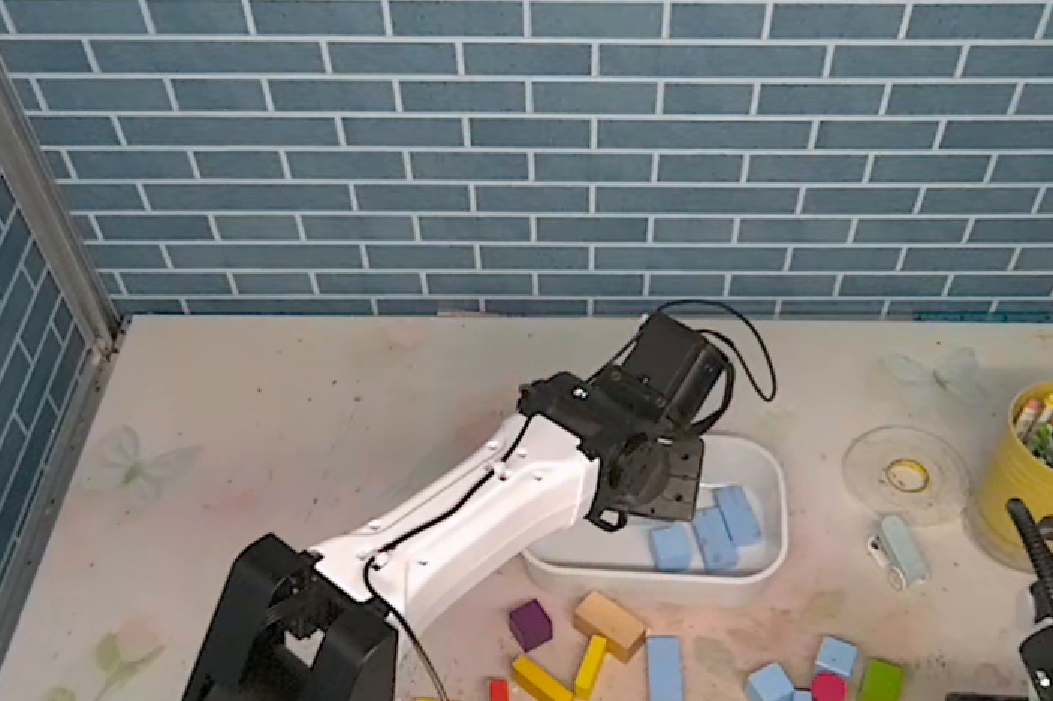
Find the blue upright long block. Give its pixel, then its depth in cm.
(663, 653), 96.7 cm
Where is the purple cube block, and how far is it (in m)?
(531, 628), 0.972 m
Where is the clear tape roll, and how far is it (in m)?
(907, 474), 1.102 m
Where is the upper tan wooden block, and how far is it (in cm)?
(600, 616), 97.7 cm
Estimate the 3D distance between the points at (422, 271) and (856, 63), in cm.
50.8
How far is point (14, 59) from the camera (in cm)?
101.7
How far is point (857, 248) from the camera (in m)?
1.195
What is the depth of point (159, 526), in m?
1.068
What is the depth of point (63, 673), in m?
0.968
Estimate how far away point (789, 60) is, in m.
1.019
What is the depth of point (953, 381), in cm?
118.9
